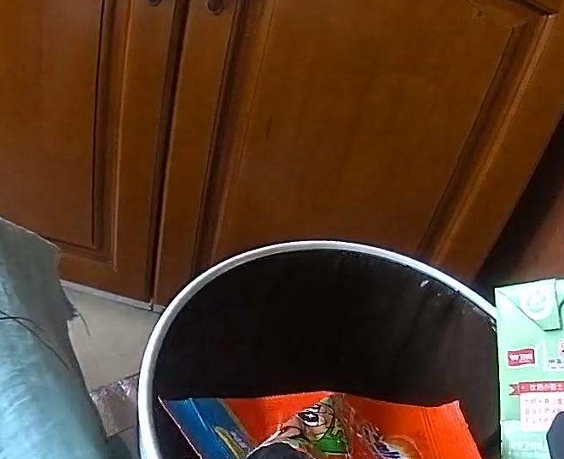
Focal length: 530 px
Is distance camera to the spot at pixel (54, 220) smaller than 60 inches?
yes
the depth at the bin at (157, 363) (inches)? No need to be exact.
8 inches or so.
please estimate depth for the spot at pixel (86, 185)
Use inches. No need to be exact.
Maybe 29 inches.
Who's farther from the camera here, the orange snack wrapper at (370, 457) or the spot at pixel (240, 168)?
The spot at pixel (240, 168).
